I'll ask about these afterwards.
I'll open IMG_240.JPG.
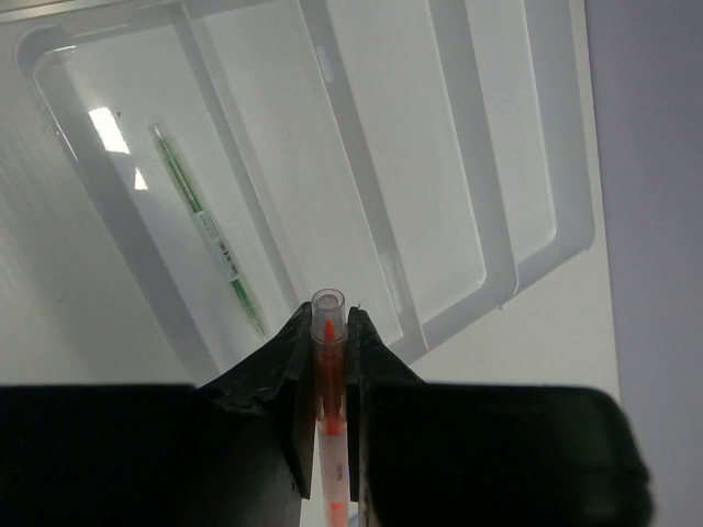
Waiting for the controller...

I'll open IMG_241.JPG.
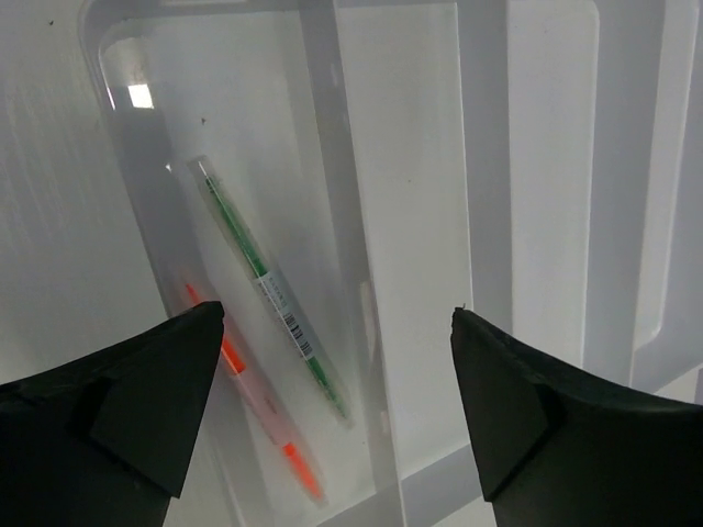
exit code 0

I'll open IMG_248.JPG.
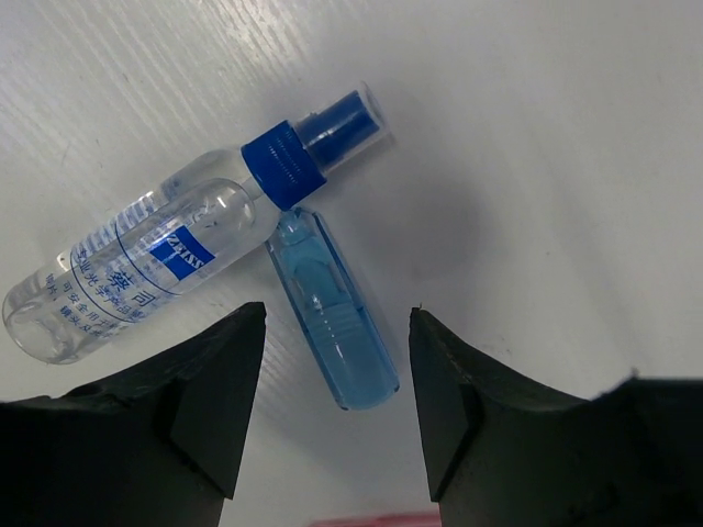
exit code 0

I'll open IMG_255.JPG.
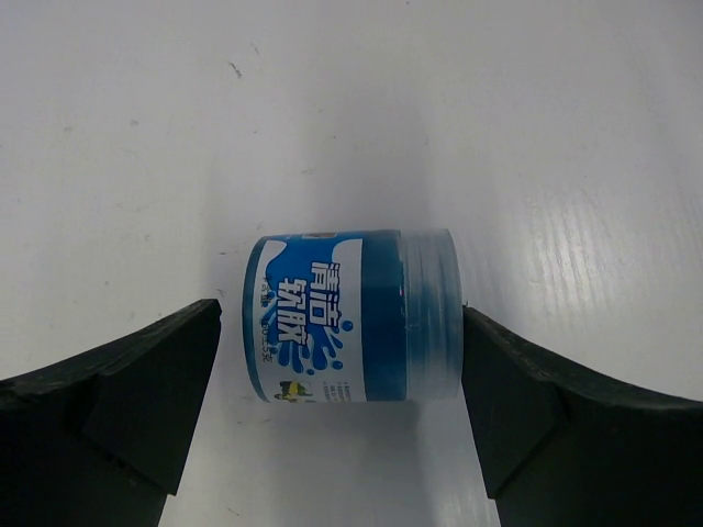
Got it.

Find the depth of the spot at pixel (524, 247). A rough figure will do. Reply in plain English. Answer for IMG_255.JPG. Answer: The range from the camera to the spot at pixel (524, 247) is 20 centimetres.
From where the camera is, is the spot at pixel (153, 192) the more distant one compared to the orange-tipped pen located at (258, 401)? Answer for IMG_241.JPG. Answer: No.
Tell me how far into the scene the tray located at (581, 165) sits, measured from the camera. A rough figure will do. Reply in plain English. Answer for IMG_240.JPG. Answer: The distance between the lens and the tray located at (581, 165) is 39 centimetres.
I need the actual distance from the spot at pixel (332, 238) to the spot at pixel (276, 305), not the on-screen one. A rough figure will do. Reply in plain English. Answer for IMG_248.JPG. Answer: The segment joining the spot at pixel (332, 238) and the spot at pixel (276, 305) has a length of 3 centimetres.
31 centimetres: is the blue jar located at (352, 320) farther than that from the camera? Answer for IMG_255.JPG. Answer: No.
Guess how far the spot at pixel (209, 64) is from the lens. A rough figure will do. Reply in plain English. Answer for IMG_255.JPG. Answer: Looking through the camera, the spot at pixel (209, 64) is about 24 centimetres away.
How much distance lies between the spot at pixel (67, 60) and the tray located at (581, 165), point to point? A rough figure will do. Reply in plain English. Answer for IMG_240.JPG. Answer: The direct distance between the spot at pixel (67, 60) and the tray located at (581, 165) works out to 39 centimetres.
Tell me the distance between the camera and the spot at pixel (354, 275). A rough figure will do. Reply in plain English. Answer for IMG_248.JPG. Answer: The spot at pixel (354, 275) appears at a camera distance of 16 centimetres.
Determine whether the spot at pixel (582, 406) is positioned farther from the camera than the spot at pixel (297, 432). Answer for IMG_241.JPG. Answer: No.
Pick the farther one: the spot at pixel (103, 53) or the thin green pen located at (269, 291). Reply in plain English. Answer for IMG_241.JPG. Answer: Looking at the spot at pixel (103, 53) and the thin green pen located at (269, 291), the one further back is the thin green pen located at (269, 291).
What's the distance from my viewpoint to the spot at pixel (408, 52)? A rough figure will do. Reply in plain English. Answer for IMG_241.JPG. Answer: The spot at pixel (408, 52) has a depth from the camera of 20 centimetres.
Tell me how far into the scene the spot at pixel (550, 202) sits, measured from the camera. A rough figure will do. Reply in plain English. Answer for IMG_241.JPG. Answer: The depth of the spot at pixel (550, 202) is 26 centimetres.
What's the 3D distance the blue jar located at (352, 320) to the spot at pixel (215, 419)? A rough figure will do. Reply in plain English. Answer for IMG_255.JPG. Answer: From the blue jar located at (352, 320) to the spot at pixel (215, 419) it is 10 centimetres.
